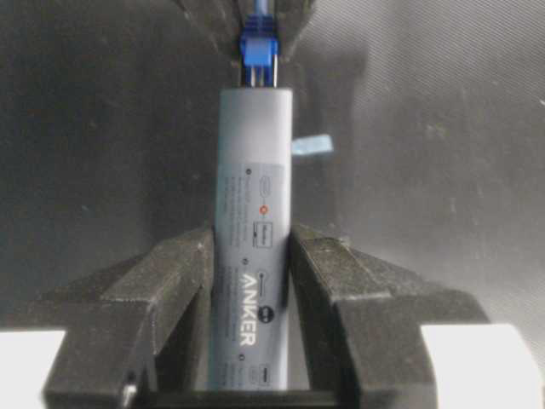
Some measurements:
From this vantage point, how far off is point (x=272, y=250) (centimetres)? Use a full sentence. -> The range from the camera to point (x=272, y=250) is 14.7 centimeters.
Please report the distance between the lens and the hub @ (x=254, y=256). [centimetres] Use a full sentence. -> In this image, the depth of the hub @ (x=254, y=256) is roughly 14.6 centimeters.
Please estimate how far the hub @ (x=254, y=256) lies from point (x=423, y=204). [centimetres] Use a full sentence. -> As the crow flies, the hub @ (x=254, y=256) to point (x=423, y=204) is 5.8 centimeters.
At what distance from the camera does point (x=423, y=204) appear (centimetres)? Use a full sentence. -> Relative to the camera, point (x=423, y=204) sits at a depth of 16.8 centimeters.
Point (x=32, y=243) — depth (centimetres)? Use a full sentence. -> The range from the camera to point (x=32, y=243) is 17.1 centimeters.
